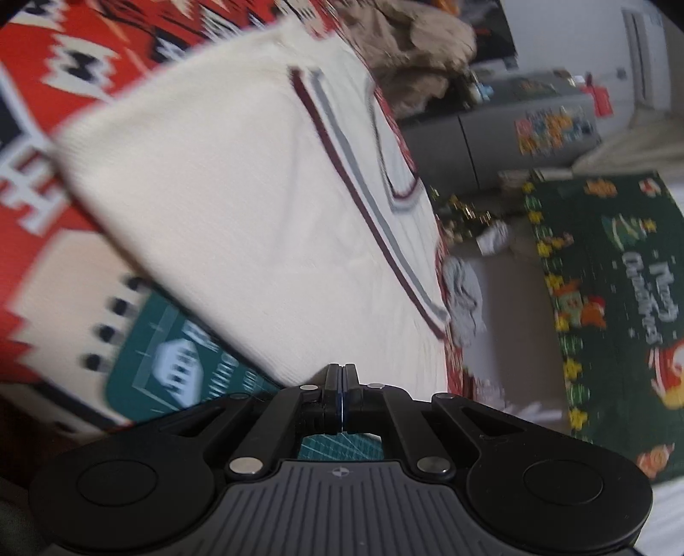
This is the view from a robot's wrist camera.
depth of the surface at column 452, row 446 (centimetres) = 7.6
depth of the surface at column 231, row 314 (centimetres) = 10.8
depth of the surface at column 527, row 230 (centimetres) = 134.5
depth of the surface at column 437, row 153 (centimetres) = 153.9
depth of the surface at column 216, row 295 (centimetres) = 10.3
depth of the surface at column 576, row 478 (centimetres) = 4.5
